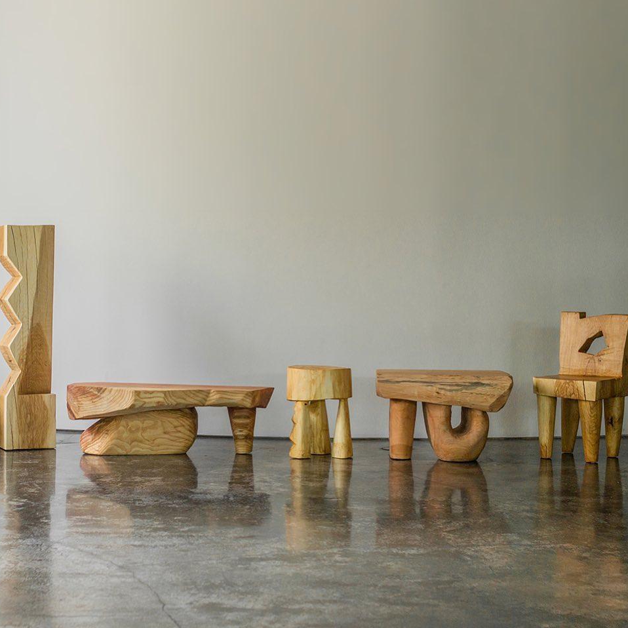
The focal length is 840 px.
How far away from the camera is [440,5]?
4.47 metres

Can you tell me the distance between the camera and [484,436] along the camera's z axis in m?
3.78

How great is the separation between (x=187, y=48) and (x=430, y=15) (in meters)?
1.30

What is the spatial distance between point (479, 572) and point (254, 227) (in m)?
2.73

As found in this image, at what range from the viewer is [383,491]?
123 inches

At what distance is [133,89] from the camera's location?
4.53 meters

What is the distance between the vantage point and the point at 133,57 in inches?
178

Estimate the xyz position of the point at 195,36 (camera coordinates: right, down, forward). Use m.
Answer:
(-0.63, -1.47, 4.49)

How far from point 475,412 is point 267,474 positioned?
103 cm

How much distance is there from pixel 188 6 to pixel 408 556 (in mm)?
3327

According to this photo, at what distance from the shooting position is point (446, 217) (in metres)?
4.50

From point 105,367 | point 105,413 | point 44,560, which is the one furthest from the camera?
point 105,367

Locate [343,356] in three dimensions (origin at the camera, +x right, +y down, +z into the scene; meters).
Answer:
(0.15, 0.23, 4.47)

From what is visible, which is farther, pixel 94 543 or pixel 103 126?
pixel 103 126

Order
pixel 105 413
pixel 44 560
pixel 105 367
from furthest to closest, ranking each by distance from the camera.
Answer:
pixel 105 367 → pixel 105 413 → pixel 44 560

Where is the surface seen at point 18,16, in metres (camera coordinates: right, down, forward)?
(-1.63, -1.64, 4.66)

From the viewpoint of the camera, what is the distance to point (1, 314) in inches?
186

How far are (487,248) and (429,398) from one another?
1097 millimetres

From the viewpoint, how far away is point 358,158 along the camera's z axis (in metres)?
4.47

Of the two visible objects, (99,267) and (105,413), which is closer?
(105,413)

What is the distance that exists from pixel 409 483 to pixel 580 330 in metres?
1.41

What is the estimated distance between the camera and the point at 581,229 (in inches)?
180
